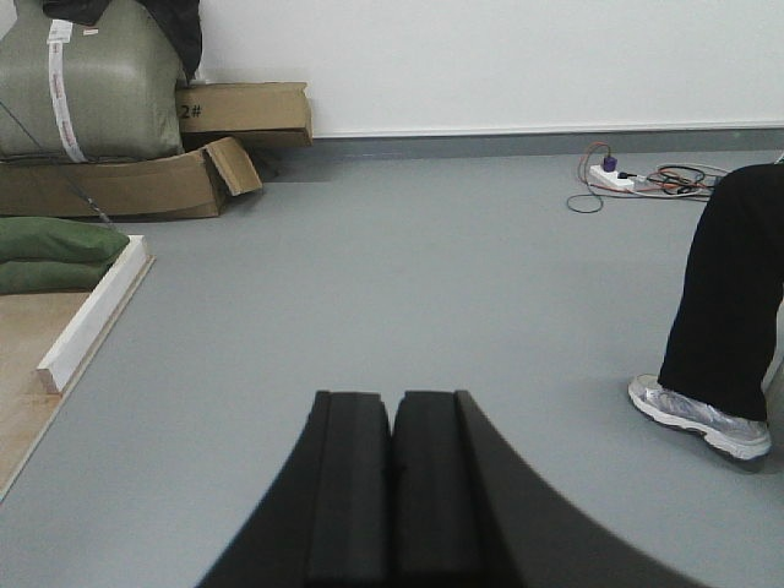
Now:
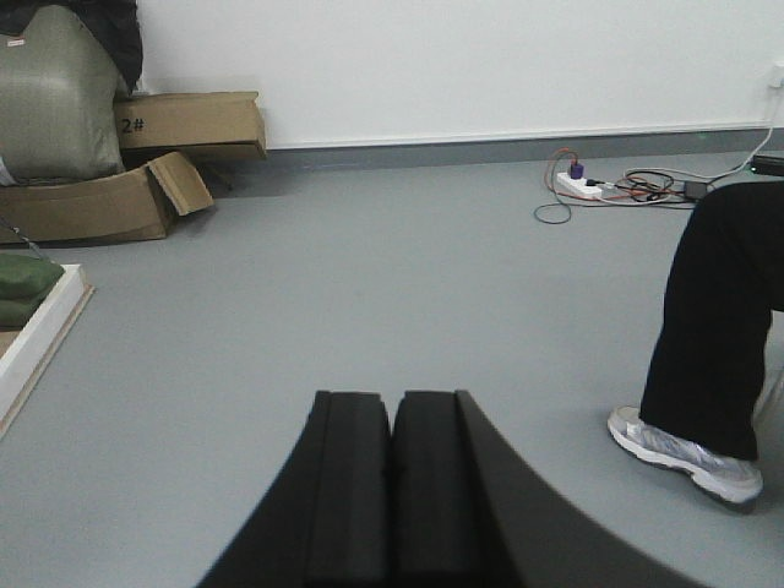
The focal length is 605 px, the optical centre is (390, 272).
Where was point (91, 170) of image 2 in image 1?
[154, 151]
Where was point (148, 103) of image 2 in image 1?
[206, 91]
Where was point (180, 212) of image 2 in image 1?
[233, 193]
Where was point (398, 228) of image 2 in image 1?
[435, 213]
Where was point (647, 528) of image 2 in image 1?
[660, 480]
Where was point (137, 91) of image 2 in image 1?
[195, 80]
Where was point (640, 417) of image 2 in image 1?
[658, 382]
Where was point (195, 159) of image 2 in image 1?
[246, 145]
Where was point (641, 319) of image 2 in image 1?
[665, 300]
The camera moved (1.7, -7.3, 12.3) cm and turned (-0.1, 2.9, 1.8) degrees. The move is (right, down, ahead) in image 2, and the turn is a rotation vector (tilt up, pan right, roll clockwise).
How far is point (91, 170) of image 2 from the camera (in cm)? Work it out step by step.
In image 1: (154, 151)
Lens distortion: small
Without the rotation = (154, 151) rotated by (0.1, -2.9, -1.8) degrees = (114, 155)
Disparity in x = 114 − 91 = 23 px
Pixels from centre = 114 − 390 = -276 px
Depth = (focal length × move right − pixels from centre × move ahead) / disparity = (605 × 1.7 − (-276) × 12.3) / 23 = (1028.5 − (-3394.8)) / 23 = 4423.3 / 23 = 192.3 cm
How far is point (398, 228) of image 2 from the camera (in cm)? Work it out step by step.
In image 1: (435, 213)
Lens distortion: small
Without the rotation = (435, 213) rotated by (0.1, -2.9, -1.8) degrees = (402, 211)
Disparity in y = 211 − 228 = -17 px
Pixels from centre = 211 − 272 = -61 px
Depth = (focal length × move down − pixels from centre × move ahead) / disparity = (605 × (-7.3) − (-61) × 12.3) / (-17) = (-4416.5 − (-750.3)) / (-17) = -3666.2 / (-17) = 215.7 cm
